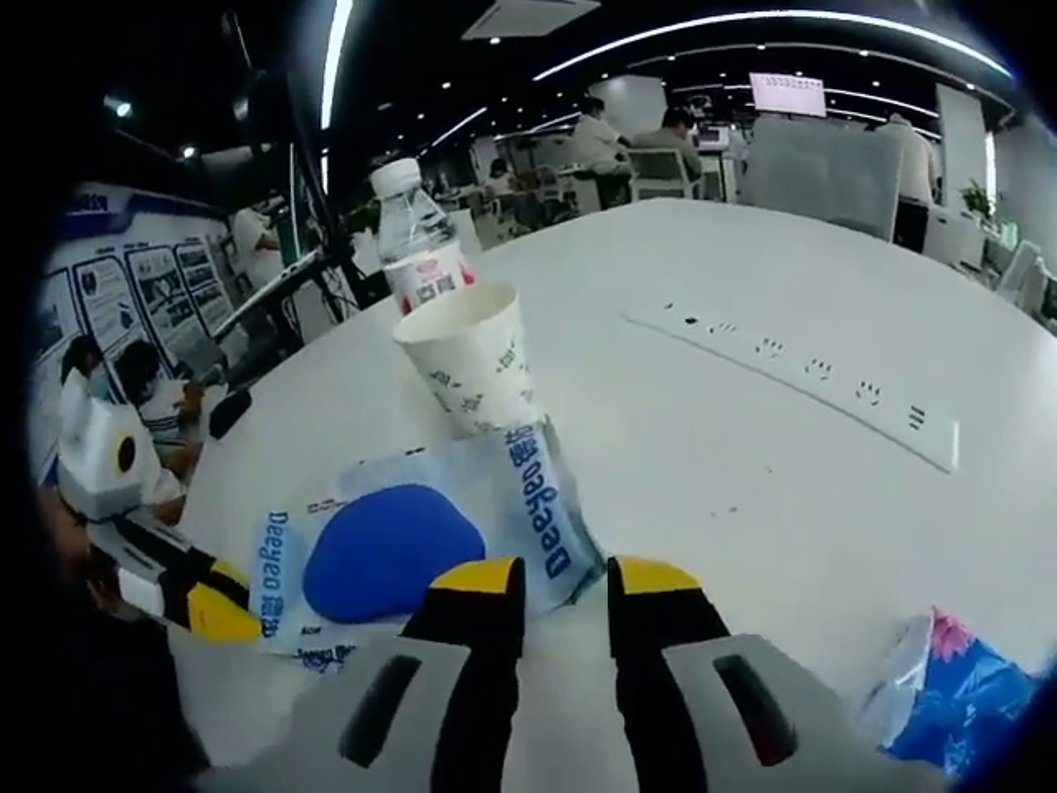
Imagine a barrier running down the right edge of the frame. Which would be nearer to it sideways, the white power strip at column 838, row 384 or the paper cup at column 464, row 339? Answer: the white power strip
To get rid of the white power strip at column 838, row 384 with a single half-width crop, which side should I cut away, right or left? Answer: right
